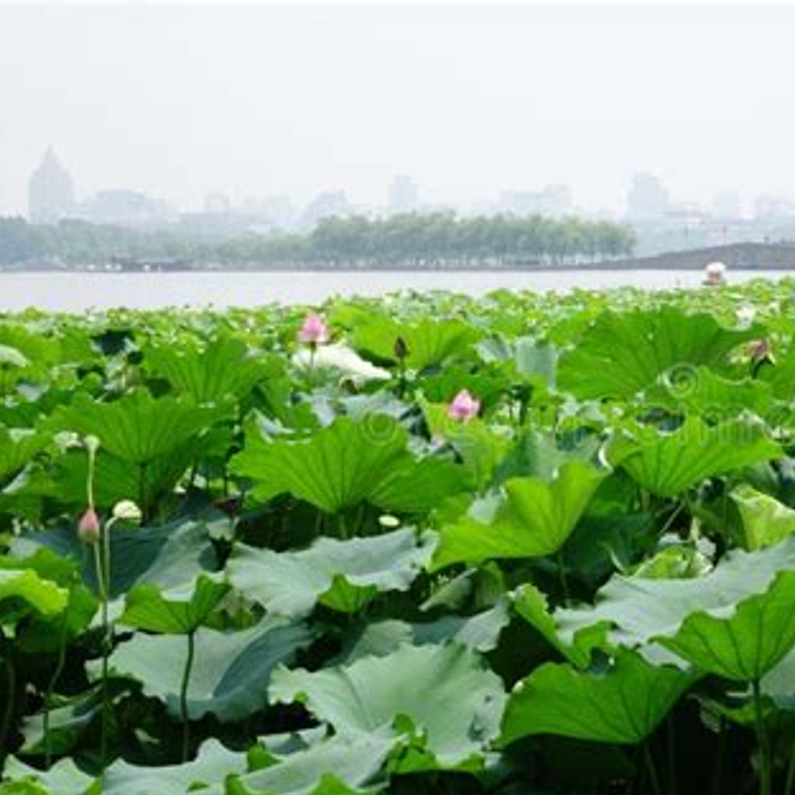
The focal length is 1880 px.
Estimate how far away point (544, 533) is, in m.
3.533
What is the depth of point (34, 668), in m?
3.831
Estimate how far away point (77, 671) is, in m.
3.934
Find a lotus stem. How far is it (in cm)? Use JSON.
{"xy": [184, 699], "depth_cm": 338.2}
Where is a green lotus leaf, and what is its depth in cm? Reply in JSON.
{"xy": [717, 610], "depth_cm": 303.1}
